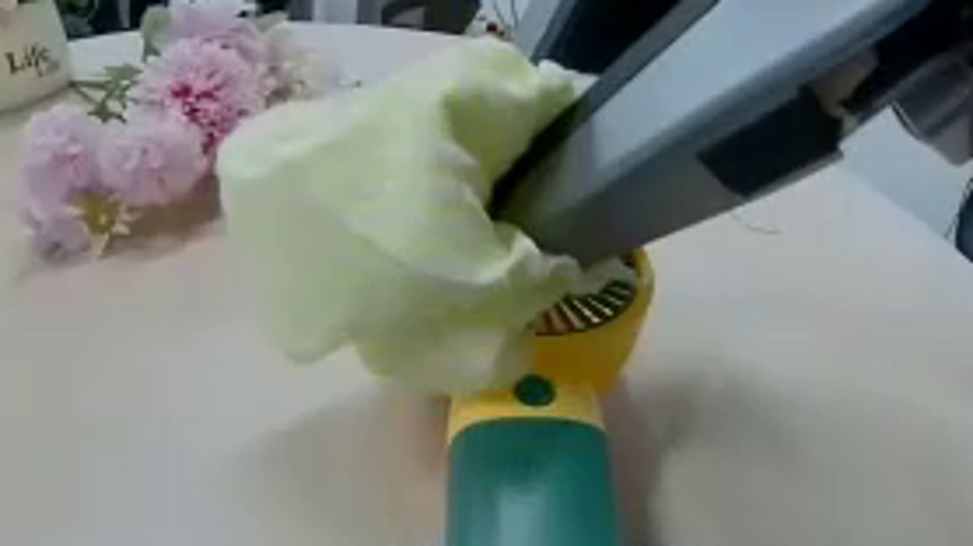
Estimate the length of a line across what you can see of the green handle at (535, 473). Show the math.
True size ≈ 3.4 cm
Edges: (450, 468), (614, 478)
Size in the image = √((614 - 450)² + (478 - 468)²) = 164 px
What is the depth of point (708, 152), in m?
0.09
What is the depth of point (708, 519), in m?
0.14
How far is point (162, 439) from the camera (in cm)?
12.5
